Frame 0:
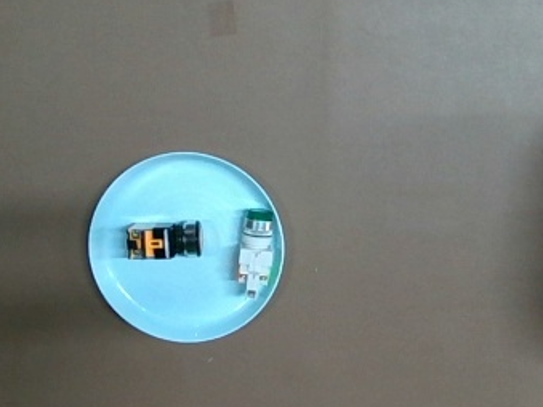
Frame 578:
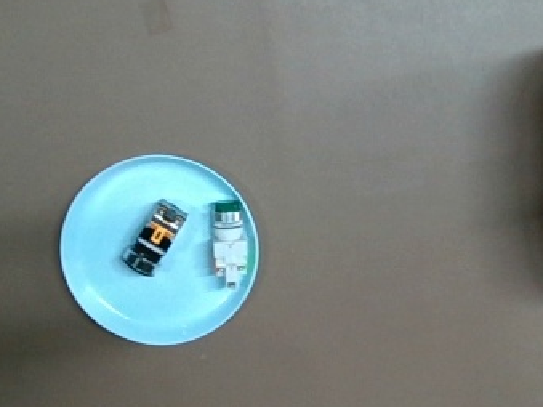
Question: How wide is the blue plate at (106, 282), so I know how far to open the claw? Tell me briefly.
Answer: Somewhere near 7.5 in.

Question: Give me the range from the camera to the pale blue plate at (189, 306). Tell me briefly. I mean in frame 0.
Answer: About 24.2 in from the camera.

